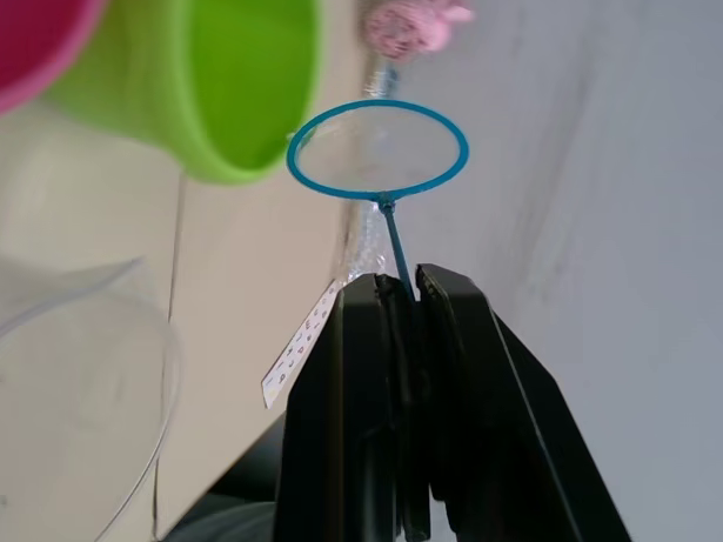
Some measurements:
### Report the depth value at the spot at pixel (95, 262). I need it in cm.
Close to 27.4 cm.

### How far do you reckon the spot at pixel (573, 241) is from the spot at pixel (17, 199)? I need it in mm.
Approximately 642 mm.

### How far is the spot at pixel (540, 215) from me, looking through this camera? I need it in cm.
About 66.7 cm.

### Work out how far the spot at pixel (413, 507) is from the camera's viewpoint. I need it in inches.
I'd estimate 2.6 in.

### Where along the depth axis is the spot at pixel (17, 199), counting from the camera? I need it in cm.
Looks like 22.0 cm.

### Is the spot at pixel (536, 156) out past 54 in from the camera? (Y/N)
N

